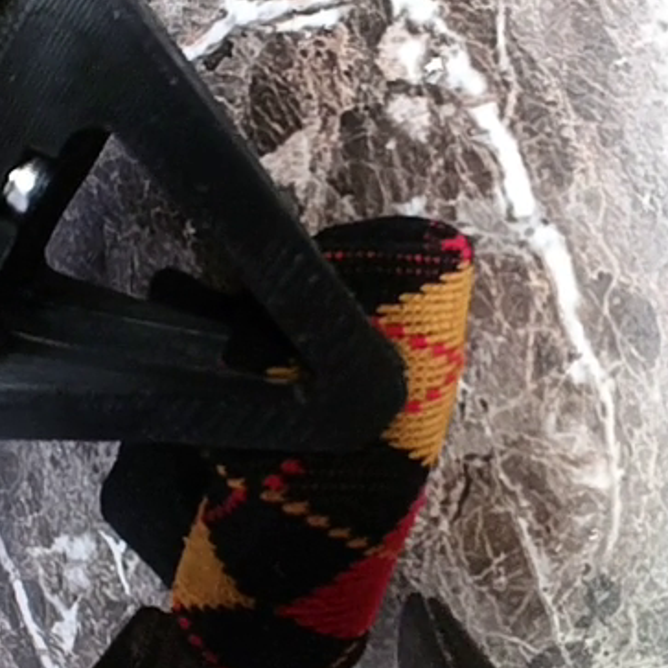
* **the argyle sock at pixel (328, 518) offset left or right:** right 0.006 meters
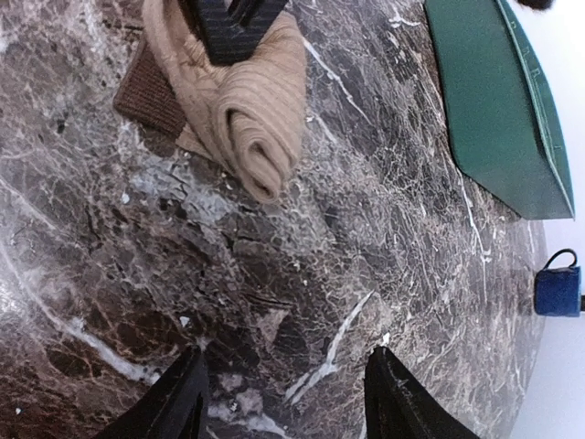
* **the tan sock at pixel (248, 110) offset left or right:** left 0.011 meters
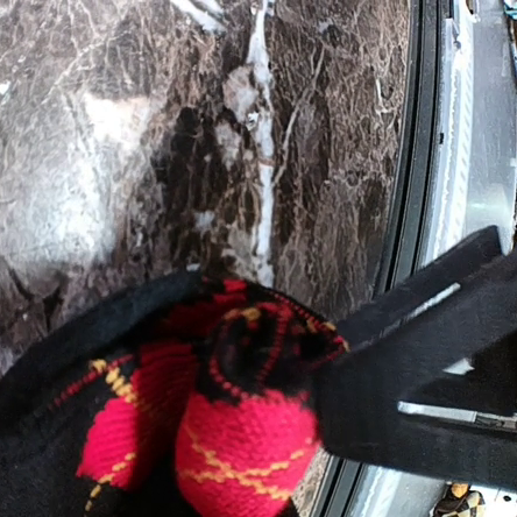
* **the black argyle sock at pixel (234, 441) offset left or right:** left 0.002 meters
